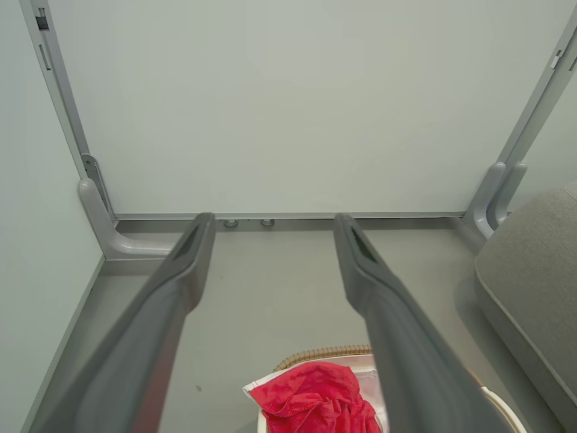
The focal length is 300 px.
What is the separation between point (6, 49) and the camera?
29.5 centimetres

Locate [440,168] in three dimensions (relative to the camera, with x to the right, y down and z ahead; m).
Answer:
(0.376, -0.119, 0.741)

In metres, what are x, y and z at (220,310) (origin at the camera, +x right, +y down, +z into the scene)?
(-0.142, 0.197, 0.607)

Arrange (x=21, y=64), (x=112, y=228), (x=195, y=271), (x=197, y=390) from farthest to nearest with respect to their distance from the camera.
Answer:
(x=112, y=228)
(x=197, y=390)
(x=21, y=64)
(x=195, y=271)

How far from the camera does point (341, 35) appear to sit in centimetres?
51.9

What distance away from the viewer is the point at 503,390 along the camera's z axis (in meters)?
0.544

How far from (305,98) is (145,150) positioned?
35.1 cm

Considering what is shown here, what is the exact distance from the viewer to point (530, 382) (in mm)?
559

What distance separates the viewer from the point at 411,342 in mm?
65

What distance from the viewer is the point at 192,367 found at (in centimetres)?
51.1

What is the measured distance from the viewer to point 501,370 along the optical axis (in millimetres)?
573

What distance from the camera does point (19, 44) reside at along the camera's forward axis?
316mm

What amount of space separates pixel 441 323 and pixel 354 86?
52.3 centimetres

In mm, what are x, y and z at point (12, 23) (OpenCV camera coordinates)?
(-332, -234, 302)

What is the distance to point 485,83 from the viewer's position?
622 mm

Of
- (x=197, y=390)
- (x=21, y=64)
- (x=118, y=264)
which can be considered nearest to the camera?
(x=21, y=64)

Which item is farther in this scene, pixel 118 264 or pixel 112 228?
pixel 118 264

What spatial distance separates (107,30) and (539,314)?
845mm

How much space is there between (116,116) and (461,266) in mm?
885

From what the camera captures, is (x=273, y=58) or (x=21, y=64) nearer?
(x=21, y=64)

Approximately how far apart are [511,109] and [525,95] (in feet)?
0.122

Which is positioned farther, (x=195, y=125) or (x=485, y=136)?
(x=485, y=136)

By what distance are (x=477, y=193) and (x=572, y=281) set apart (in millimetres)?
416
